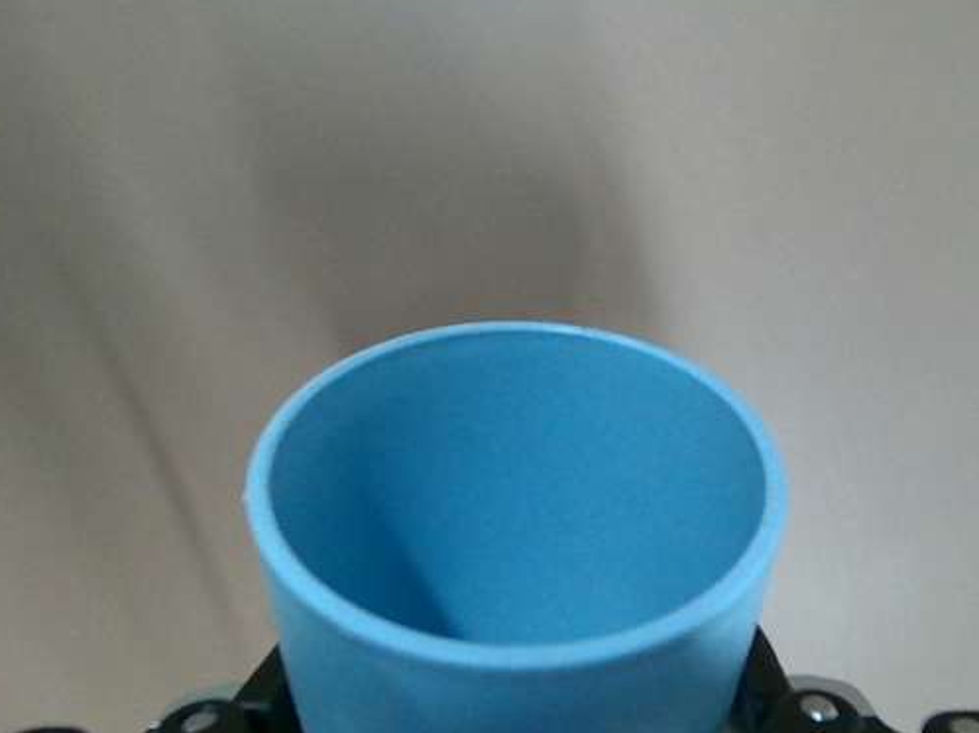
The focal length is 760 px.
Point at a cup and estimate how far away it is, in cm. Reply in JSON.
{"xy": [519, 519], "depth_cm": 15.3}
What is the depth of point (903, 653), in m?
0.259
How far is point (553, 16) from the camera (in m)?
0.245
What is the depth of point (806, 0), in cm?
24.2
